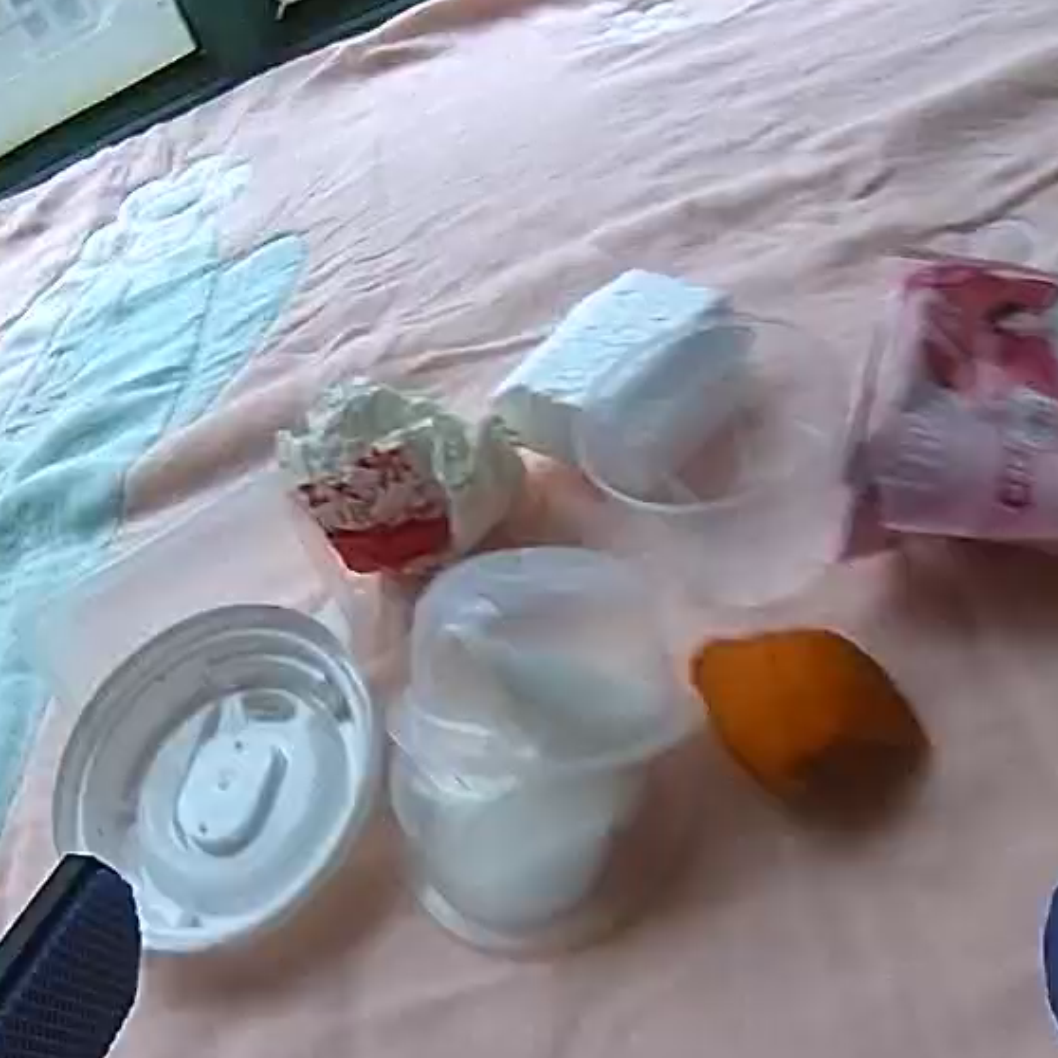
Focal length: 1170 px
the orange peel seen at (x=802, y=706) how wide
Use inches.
2 in
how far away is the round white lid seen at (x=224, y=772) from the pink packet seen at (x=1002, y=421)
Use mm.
213 mm
